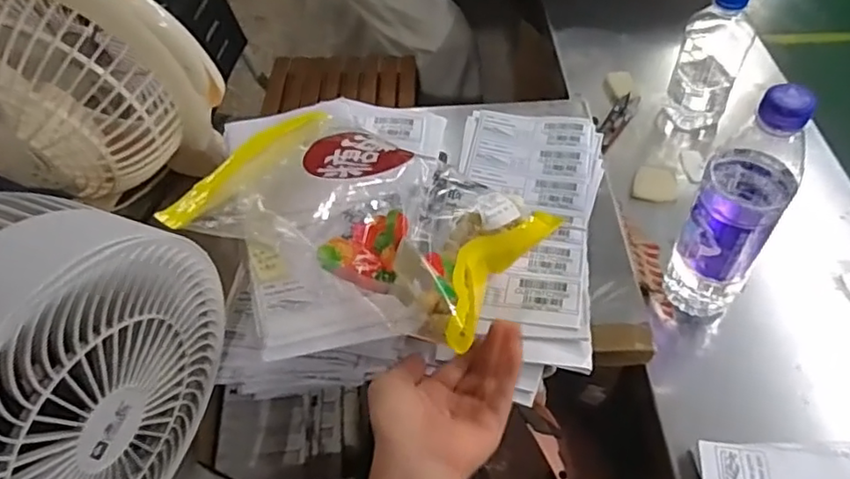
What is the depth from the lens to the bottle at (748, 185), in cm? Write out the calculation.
Opposite edges: (803, 86), (677, 308)
True span parallel to the image plane: about 19.8 cm
Span in the image = sqrt((803 - 677)^2 + (308 - 86)^2) = 255 px
Focal length: about 620 px
Depth = focal length * true span / span in the image = 620 * 19.8 / 255 = 48.1 cm
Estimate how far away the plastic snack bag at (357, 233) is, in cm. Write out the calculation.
Opposite edges: (155, 217), (562, 217)
True span parallel to the image plane: about 32.1 cm
Span in the image = 562 - 155 = 407 px
Depth = focal length * true span / span in the image = 620 * 32.1 / 407 = 48.9 cm
